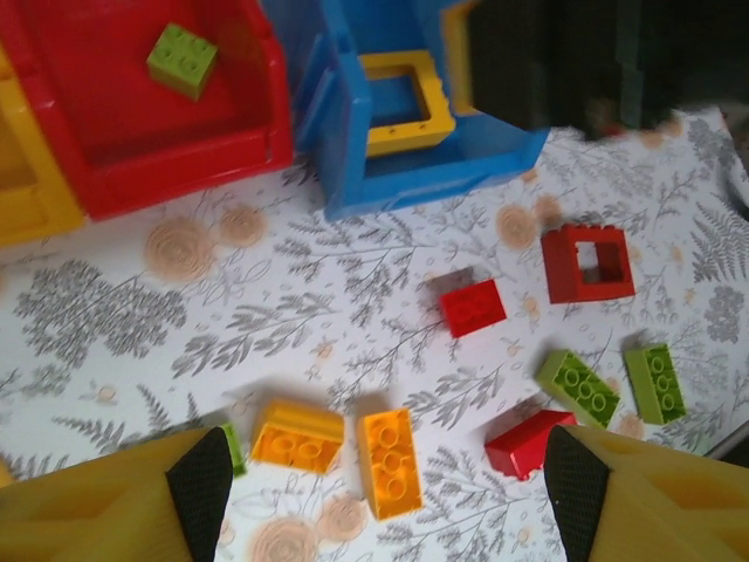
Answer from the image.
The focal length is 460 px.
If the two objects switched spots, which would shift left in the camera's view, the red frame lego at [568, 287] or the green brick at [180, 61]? The red frame lego
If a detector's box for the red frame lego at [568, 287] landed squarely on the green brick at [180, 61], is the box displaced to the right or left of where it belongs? Left
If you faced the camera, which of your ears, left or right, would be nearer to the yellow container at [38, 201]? Right
